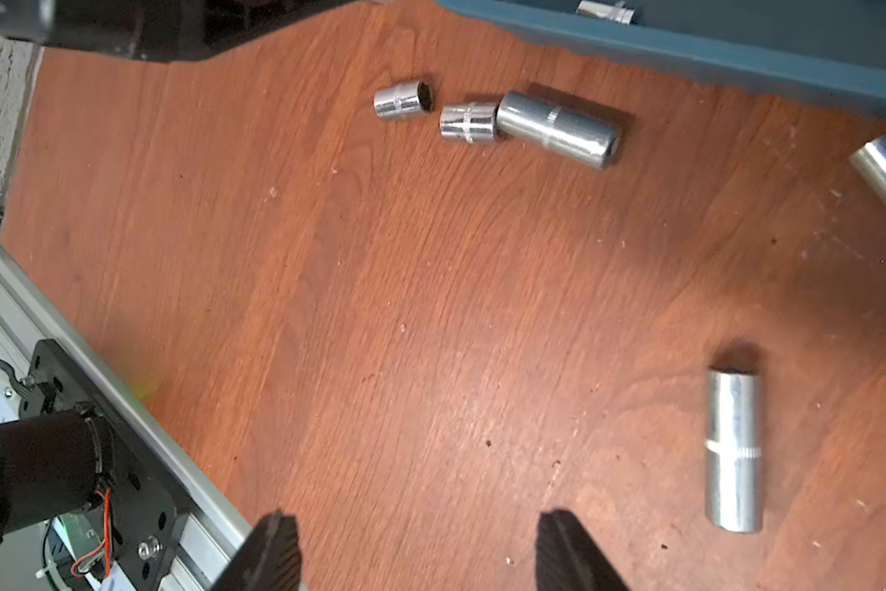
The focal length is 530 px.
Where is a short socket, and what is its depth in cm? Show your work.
Pixel: (400, 102)
Edge pixels: (374, 105), (431, 95)
Apparent size = sqrt((431 - 374)^2 + (105 - 95)^2) = 58 px
Actual size ≈ 2.8 cm
Depth = focal length * actual size / apparent size = 530 * 2.8 / 58 = 25.6 cm
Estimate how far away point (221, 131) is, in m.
0.331
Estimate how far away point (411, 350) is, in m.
0.253
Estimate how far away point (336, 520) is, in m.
0.272
